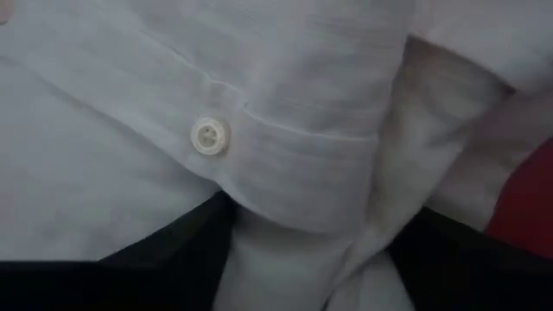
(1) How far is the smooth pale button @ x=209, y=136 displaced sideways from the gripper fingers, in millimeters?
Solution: 34 millimeters to the left
